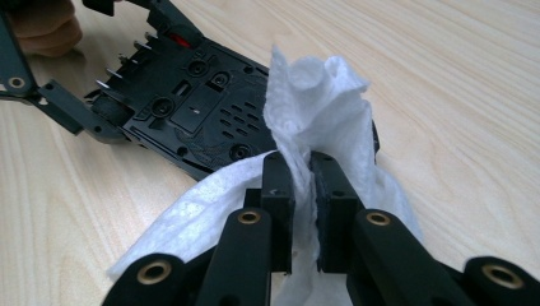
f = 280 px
[request] How distant is the point at 222,75 from the crumpled white wipe at 319,103?
[reply] Roughly 6.4 cm
[request] How distant is the point at 397,73 from the point at 349,147?
[reply] Roughly 10.8 cm
[request] How distant is the point at 147,168 from the point at 348,111?
[reply] Roughly 11.7 cm
[request] How distant is the point at 110,244 from the point at 260,89?
[reply] Roughly 10.6 cm
[request] Where along the depth axis is the crumpled white wipe at 319,103, counting from the camera?
[reply] Roughly 9.7 cm
[request] So how far away from us is the point at 260,89 in this picture?
[reply] Roughly 13.8 cm
[request] I want the one farther from the camera, the point at 348,111 or the point at 110,244.
[reply] The point at 110,244
[request] how far away is the point at 147,168 from the camera in this shot
[reply] Roughly 15.8 cm
